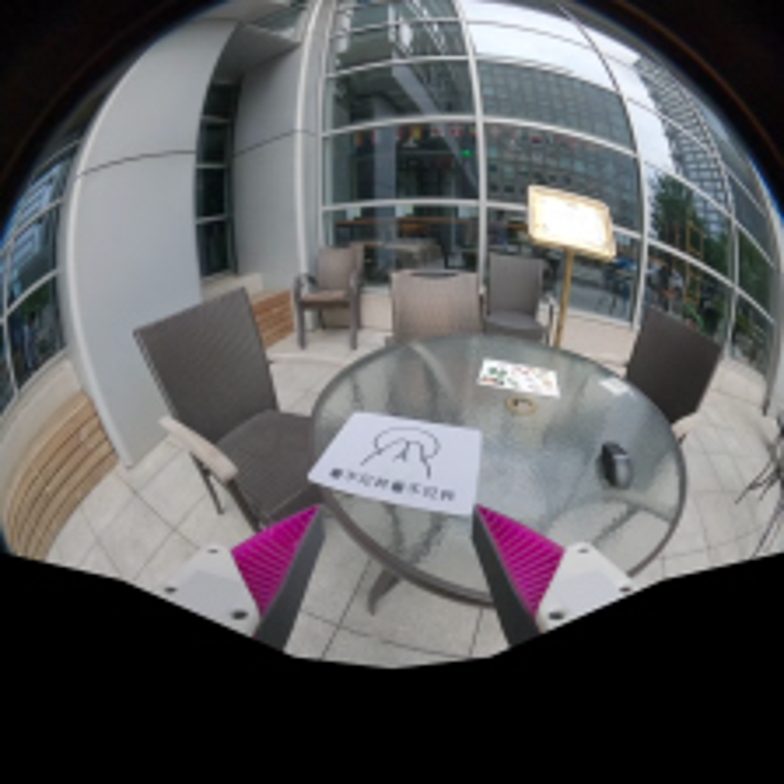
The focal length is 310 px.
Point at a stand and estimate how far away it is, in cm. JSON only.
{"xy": [572, 229], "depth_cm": 104.1}
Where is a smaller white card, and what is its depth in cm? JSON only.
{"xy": [519, 376], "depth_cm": 77.9}
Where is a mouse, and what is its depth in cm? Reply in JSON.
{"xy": [617, 460], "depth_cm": 42.6}
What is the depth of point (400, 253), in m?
3.33
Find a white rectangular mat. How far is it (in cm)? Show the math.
Location: (393, 460)
Edge pixels: (327, 451), (476, 474)
Apparent size = √((476 − 327)² + (474 − 451)²) = 151 px
True size ≈ 26.4 cm
Depth = focal length × true size ÷ apparent size = 310 × 26.4 ÷ 151 = 54.2 cm
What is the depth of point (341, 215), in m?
3.27
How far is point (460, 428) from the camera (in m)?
0.59
